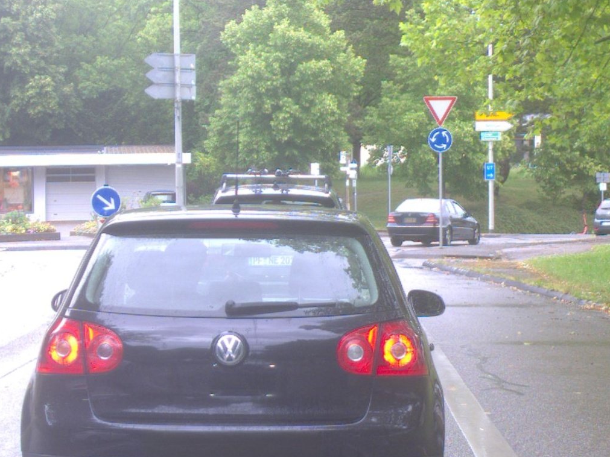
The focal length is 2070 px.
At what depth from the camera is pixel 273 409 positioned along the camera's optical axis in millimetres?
7725

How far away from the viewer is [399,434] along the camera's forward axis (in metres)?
7.81

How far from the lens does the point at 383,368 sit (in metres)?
7.85

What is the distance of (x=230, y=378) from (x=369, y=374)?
53 cm

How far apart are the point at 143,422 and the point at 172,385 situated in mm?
179

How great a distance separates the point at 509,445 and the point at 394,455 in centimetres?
530

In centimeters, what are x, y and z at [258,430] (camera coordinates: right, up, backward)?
(-17, -75, -776)

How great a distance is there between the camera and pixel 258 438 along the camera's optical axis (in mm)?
7709

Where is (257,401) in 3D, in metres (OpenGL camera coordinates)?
(-0.18, -0.64, -7.72)

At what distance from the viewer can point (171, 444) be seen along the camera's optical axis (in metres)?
7.70

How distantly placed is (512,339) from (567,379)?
428cm

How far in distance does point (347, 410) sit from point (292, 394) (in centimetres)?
22

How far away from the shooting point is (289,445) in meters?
7.74

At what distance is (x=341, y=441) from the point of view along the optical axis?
7.64 meters

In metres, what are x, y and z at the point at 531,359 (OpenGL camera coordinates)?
(2.15, -1.24, -19.65)

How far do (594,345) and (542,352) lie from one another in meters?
1.15

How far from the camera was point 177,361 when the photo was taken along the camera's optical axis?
7.79 metres

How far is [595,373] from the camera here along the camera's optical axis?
1834 cm
